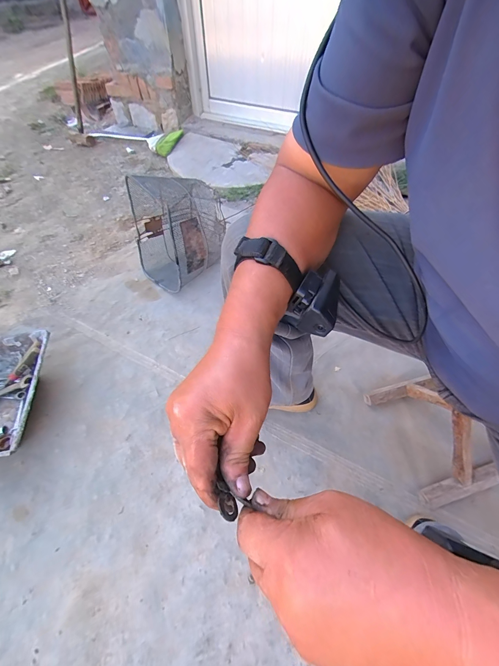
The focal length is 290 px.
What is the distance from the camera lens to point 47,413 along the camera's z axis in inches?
27.44

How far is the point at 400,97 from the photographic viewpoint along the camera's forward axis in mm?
187

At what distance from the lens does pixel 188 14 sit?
1138 millimetres

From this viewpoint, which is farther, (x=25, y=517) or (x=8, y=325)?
(x=8, y=325)

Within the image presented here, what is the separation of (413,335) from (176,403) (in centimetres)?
32.4

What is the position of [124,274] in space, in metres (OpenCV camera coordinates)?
(-0.456, -0.211, 1.037)

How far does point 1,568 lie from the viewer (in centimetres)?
52.2

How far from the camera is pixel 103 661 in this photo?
453 mm

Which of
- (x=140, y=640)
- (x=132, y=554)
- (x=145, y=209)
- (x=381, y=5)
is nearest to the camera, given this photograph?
(x=381, y=5)

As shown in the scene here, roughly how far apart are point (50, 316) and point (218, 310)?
529 millimetres

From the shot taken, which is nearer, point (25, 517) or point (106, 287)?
point (25, 517)

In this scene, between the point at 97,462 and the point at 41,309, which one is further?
the point at 41,309

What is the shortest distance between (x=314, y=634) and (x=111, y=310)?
945 mm

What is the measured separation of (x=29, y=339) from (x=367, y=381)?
88.4cm

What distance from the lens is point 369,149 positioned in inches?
8.74

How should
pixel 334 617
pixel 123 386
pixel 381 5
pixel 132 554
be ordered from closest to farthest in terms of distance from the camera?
1. pixel 334 617
2. pixel 381 5
3. pixel 132 554
4. pixel 123 386

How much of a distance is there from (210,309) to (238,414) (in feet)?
2.398

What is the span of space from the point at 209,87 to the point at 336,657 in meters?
1.924

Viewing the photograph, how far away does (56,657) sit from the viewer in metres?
0.452

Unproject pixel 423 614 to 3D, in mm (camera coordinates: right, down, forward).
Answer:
(82, 133, 135)

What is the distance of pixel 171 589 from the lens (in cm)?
50.6

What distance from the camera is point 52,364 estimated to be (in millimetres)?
803

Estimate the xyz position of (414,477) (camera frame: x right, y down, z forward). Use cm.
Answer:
(36.1, 31.7, 62.4)
